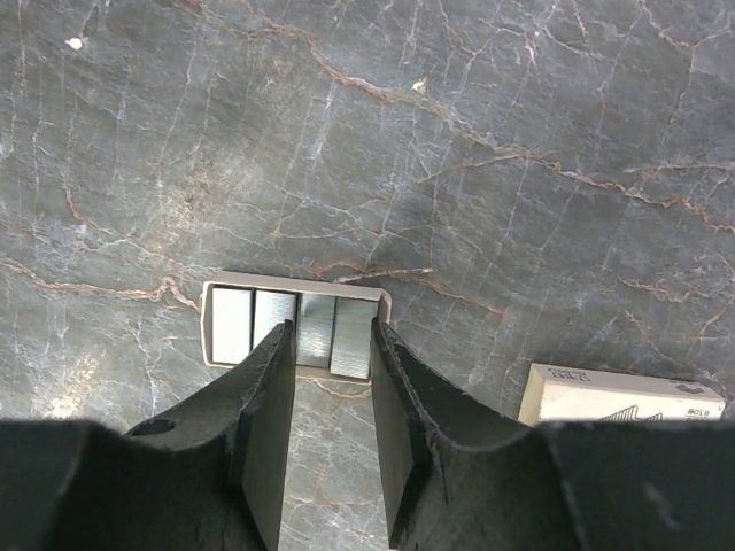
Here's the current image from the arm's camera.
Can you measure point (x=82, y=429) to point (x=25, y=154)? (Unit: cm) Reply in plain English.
It comes to 16 cm.
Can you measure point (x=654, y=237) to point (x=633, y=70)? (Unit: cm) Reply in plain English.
It comes to 5 cm.
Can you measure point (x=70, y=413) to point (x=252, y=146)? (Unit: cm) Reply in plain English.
It comes to 13 cm.
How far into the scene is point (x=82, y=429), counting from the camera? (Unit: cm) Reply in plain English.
3 cm, roughly.
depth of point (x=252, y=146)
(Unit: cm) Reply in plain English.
It's 15 cm away.
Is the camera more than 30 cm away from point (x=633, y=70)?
nope
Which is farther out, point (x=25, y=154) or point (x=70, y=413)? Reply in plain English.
Probably point (x=70, y=413).
